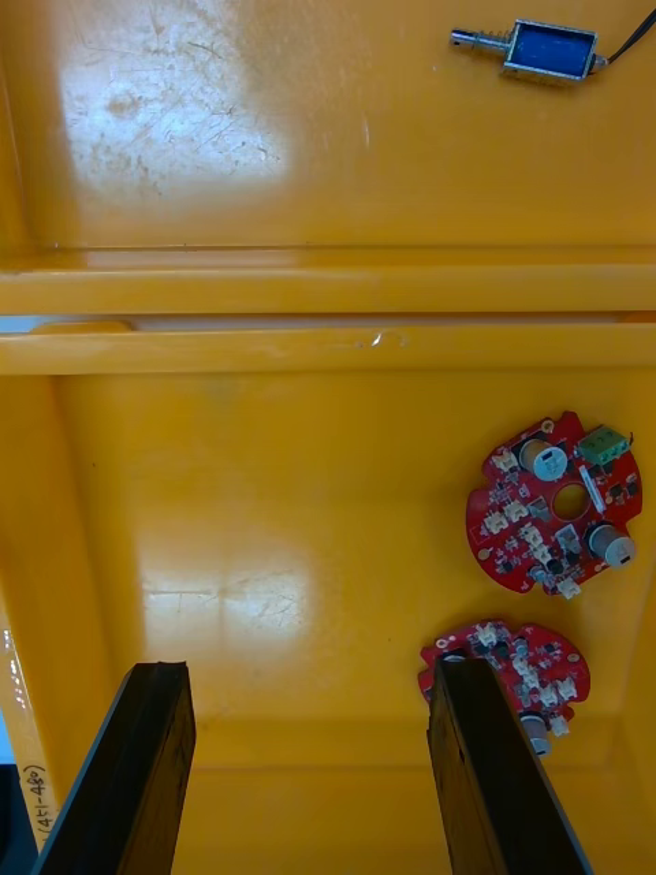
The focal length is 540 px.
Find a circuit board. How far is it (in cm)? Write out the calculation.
Pixel: (515, 529)
Edge pixels: (540, 583), (571, 411)
Size in pixels = √((571 - 540)² + (583 - 411)²) = 175 px
True size ≈ 8.8 cm
Distance = focal length × true size / size in pixels = 540 × 8.8 / 175 = 27.2 cm
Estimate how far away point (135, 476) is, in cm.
27.2
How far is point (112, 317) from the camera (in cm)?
18.5
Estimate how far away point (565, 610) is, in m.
0.293
